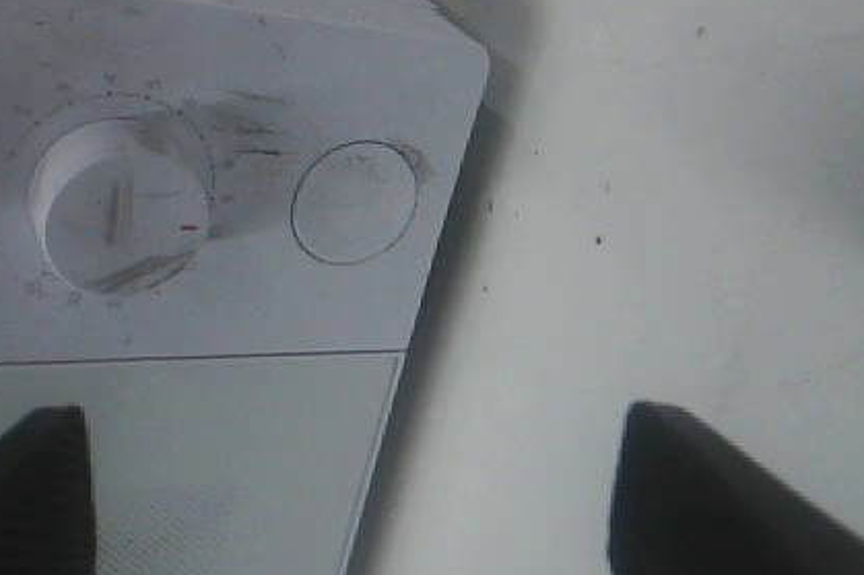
How far is the round button at (355,203) in front of your fingers, counting only the direction they point, in metres?
The round button at (355,203) is 0.146 metres ahead.
Looking at the image, how far left or right of the fingertips is the round button at (355,203), in metres?
About 0.005 metres right, I think.
